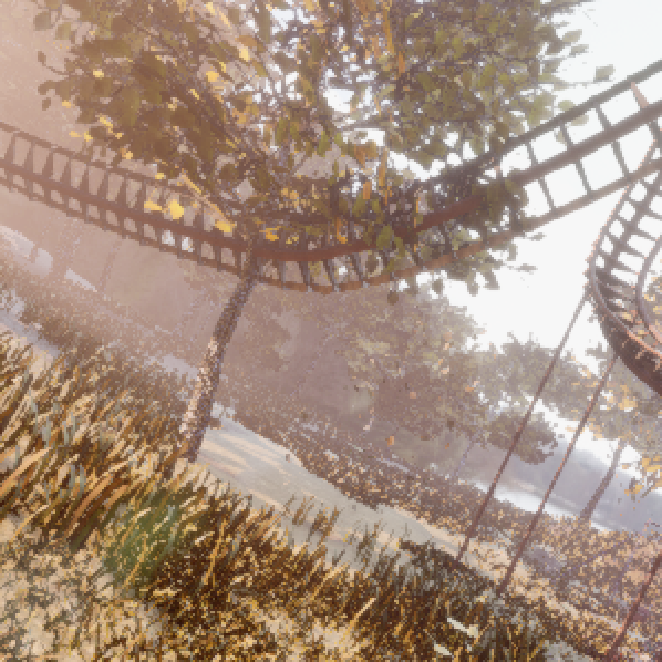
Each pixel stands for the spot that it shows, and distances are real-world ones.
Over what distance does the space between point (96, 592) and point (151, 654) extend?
38.7 inches

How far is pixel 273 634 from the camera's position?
1077cm

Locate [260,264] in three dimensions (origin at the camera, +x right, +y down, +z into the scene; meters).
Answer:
(-2.27, -1.92, 22.98)

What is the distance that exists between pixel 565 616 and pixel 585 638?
6632 millimetres

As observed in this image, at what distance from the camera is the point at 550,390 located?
77556mm

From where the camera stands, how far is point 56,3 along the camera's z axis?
63.5 ft

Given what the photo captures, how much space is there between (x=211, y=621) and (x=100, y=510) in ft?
7.68

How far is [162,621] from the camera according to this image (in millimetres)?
7637

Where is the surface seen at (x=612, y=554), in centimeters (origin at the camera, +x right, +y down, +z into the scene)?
(2350, 1900, 5760)

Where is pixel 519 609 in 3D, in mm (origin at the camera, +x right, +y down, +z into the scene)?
(6911, 10353, 24941)

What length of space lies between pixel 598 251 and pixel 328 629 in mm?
20364

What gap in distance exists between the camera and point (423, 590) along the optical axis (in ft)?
69.5

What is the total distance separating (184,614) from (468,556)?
28.6m

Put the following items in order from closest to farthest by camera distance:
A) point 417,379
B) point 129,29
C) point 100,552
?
point 100,552 < point 129,29 < point 417,379

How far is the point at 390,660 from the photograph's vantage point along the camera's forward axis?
43.4 ft

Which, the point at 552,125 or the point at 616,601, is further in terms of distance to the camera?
the point at 616,601

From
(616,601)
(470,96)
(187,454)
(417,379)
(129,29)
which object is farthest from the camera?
(417,379)

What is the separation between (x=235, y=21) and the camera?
61.0 ft

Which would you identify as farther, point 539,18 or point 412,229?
point 539,18

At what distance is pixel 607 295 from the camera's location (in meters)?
27.8

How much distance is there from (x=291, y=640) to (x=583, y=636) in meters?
19.7

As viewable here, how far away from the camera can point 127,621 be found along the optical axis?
7562 millimetres

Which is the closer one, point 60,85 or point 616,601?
point 60,85
